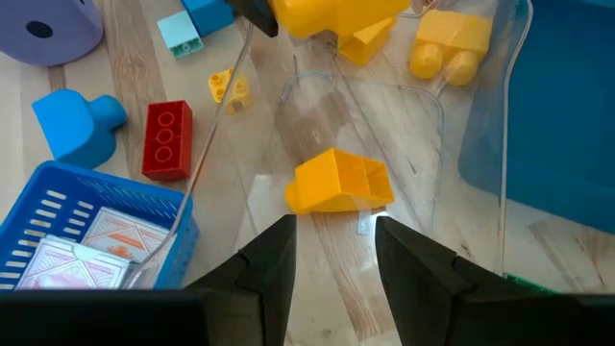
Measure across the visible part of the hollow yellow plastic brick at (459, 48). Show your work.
True size ≈ 6.0 cm
Edge pixels: (415, 40), (486, 54)
Size in the image = √((486 − 415)² + (54 − 40)²) = 72 px
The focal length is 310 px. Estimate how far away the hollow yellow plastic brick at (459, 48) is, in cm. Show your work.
Distance from the camera = focal length × true size / size in the image = 310 × 6.0 / 72 = 25.8 cm
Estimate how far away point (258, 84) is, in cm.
29.7
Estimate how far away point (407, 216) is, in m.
0.247
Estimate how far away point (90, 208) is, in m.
0.243
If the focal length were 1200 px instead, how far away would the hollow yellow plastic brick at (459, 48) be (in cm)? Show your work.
Distance from the camera = focal length × true size / size in the image = 1200 × 6.0 / 72 = 100.0 cm
